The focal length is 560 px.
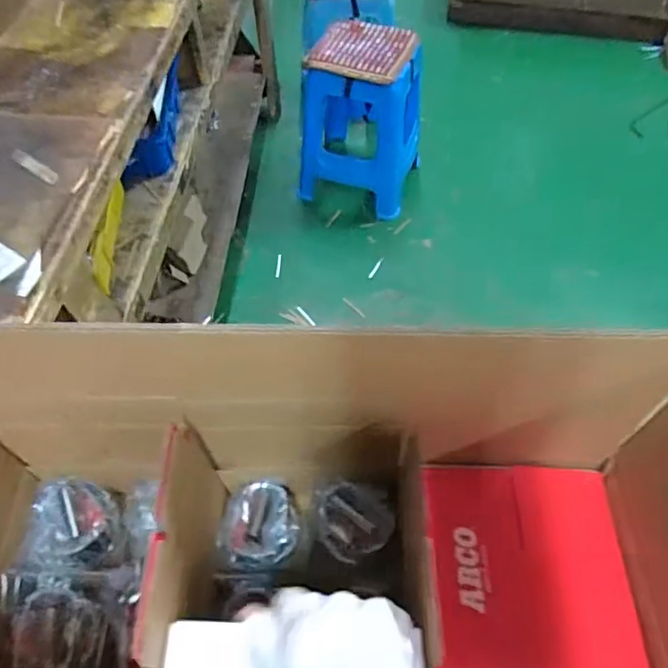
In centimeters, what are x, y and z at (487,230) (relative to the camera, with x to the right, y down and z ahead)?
(49.5, -33.4, 181.2)

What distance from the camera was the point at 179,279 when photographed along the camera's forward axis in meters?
1.367

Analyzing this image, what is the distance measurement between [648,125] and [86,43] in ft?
6.537

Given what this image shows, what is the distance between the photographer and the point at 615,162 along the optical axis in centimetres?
201.3

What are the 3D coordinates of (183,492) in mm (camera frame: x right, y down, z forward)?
(-115, 121, 430)

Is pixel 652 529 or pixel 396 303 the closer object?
pixel 652 529

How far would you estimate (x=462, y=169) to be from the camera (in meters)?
1.962

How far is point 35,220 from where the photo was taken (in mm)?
710

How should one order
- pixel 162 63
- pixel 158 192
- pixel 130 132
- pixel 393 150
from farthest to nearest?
pixel 393 150
pixel 158 192
pixel 162 63
pixel 130 132

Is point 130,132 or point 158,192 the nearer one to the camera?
point 130,132

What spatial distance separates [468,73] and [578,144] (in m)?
0.562

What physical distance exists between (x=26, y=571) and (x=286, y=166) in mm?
1680

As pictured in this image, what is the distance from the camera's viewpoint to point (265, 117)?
199.3 cm

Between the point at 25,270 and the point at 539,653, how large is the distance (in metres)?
0.656

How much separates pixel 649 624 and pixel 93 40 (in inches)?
44.10

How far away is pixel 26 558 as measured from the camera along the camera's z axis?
0.496m

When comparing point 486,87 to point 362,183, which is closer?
point 362,183

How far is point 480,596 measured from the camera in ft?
1.488

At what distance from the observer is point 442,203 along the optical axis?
1.846 m

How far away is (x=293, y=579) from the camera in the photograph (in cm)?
52.3

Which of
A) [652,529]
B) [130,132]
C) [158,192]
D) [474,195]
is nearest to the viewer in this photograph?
[652,529]

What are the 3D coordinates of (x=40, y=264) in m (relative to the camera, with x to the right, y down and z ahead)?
(-0.351, -0.083, 0.673)

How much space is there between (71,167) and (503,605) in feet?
2.431
